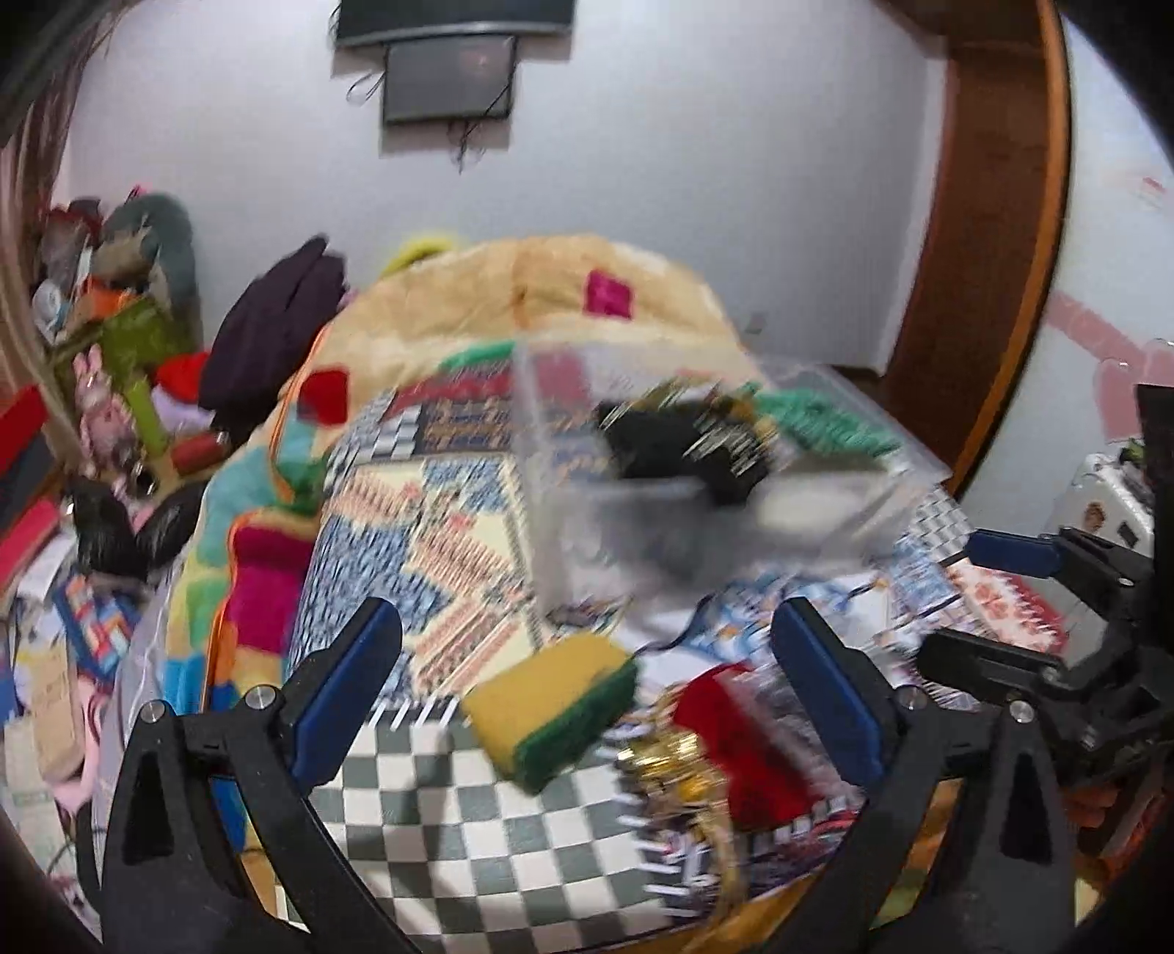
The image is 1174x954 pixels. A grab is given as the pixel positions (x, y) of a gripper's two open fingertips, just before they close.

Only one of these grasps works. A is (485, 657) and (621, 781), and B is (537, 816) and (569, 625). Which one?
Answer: A

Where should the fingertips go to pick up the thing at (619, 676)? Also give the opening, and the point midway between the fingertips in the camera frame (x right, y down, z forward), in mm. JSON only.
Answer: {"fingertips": [[447, 748], [649, 673]], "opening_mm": 88, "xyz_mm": [-13, 93, 158]}

